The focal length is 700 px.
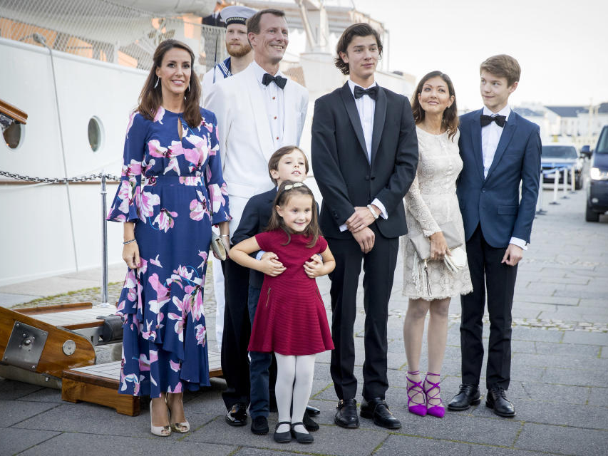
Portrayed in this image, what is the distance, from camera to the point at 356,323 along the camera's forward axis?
7.05 m

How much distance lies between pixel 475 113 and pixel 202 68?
11.9 meters

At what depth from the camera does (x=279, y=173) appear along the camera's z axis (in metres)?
4.03

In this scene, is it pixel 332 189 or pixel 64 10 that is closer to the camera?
pixel 332 189

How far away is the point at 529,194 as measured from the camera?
445cm

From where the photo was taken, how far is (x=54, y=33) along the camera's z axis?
33.8ft

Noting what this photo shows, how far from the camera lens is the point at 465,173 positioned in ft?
15.1

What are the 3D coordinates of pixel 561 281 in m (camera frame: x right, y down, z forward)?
(3.57, 0.75, 9.67)

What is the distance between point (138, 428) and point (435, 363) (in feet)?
6.17

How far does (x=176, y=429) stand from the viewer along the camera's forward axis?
4050 millimetres

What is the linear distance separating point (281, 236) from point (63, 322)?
2.18 meters

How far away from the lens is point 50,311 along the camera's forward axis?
18.7 feet

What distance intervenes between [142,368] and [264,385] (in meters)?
0.71

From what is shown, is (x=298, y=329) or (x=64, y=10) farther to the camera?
(x=64, y=10)

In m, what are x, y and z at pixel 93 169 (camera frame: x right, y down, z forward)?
(-3.30, -0.91, 10.99)

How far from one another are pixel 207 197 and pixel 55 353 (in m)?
1.61

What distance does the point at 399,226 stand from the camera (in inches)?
167

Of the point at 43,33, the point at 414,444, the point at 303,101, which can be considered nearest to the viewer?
the point at 414,444

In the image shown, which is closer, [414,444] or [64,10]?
[414,444]

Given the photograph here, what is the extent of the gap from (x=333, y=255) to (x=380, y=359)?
70cm

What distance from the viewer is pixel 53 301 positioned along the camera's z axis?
26.7ft

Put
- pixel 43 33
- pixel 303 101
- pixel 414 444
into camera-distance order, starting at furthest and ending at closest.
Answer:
1. pixel 43 33
2. pixel 303 101
3. pixel 414 444

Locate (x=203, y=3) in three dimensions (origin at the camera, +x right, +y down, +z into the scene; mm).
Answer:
(-2284, -5098, 15950)
